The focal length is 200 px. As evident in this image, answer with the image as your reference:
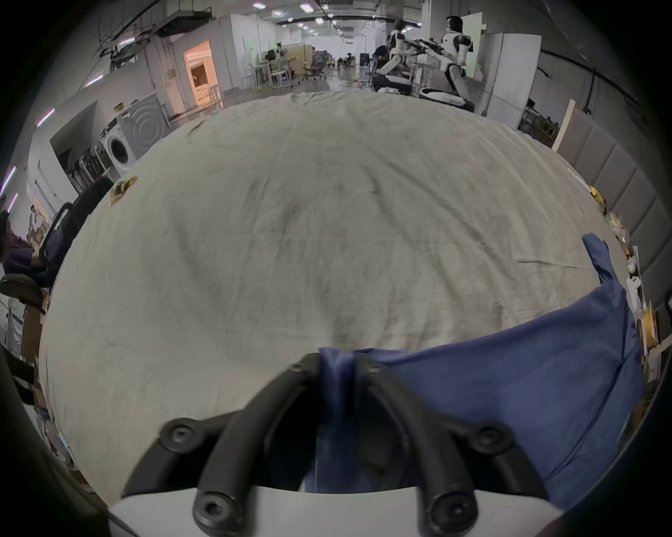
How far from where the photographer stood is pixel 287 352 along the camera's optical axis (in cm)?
11.5

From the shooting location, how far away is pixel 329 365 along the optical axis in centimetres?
9.6

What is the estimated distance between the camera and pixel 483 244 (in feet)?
0.52

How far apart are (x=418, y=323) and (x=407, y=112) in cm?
52.0

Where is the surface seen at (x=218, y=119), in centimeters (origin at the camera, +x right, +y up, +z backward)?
(-38.3, 49.2, -45.1)

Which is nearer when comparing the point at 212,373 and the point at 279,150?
the point at 212,373

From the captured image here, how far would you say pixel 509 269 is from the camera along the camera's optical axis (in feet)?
0.47

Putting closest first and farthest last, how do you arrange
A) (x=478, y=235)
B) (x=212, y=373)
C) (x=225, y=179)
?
(x=212, y=373), (x=478, y=235), (x=225, y=179)

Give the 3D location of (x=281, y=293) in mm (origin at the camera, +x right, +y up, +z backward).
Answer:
(-38, -17, -137)

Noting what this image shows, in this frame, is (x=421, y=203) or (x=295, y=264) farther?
(x=421, y=203)

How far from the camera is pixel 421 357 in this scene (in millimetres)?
110

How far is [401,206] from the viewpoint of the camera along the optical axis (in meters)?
0.18

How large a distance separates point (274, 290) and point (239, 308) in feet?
0.10

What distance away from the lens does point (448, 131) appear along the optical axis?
322 millimetres

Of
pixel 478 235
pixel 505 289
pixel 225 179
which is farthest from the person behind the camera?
pixel 225 179

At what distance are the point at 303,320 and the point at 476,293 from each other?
134mm

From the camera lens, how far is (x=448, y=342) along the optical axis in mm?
115

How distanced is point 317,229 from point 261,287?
0.07 metres

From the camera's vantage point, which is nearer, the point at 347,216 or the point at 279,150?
the point at 347,216

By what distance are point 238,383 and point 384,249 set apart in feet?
0.47

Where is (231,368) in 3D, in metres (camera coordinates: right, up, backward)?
(-0.068, -0.065, -0.109)

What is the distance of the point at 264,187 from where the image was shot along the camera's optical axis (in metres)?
0.20

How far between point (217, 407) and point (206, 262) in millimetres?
119
